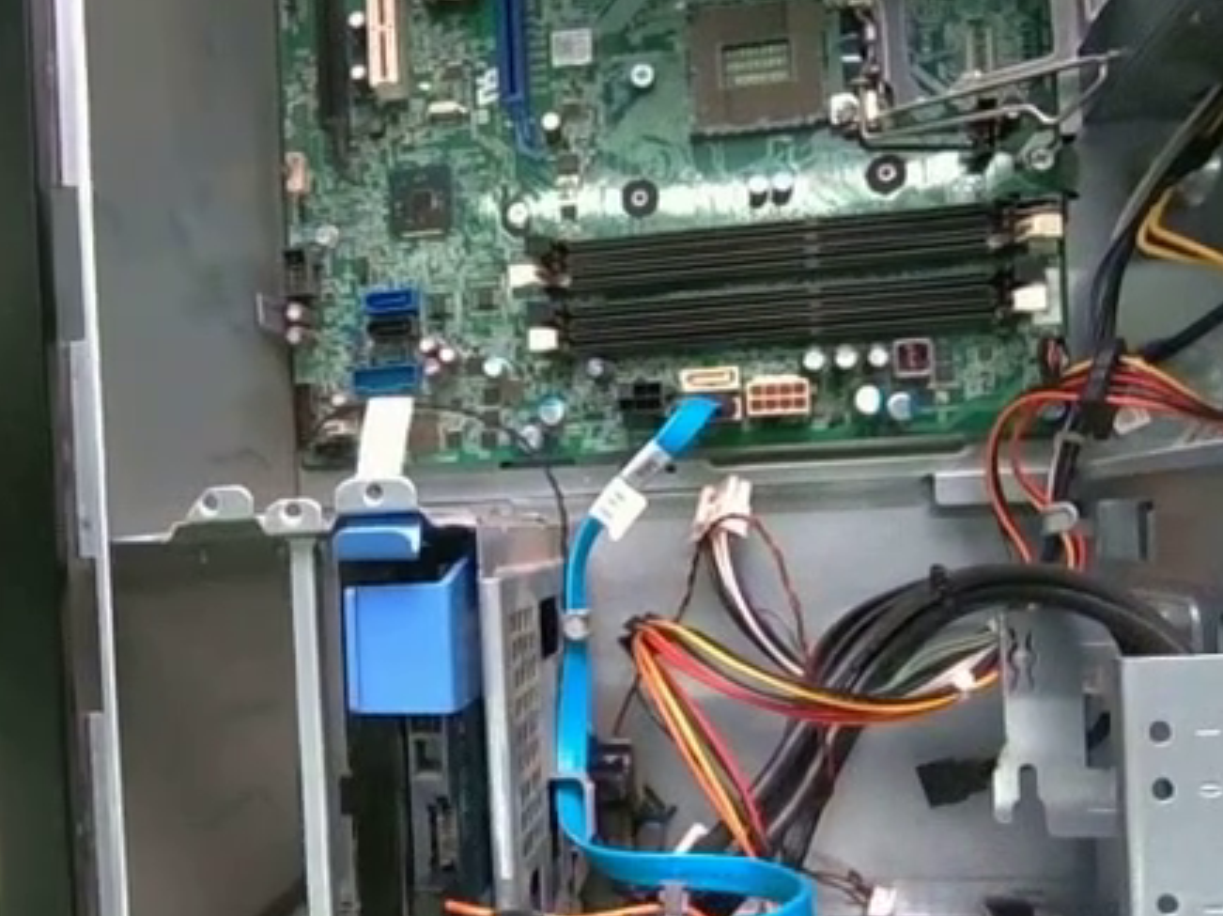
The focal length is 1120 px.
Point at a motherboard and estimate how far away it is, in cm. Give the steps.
Pixel: (652, 122)
Edges: (286, 153), (1063, 153)
Size in pixels = 1063 - 286 = 777 px
Real size ≈ 24.6 cm
Depth = focal length · real size / size in pixels = 1120 · 24.6 / 777 = 35.5 cm
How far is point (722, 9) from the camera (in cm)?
34.4
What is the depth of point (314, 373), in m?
0.38
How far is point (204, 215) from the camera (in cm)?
33.1
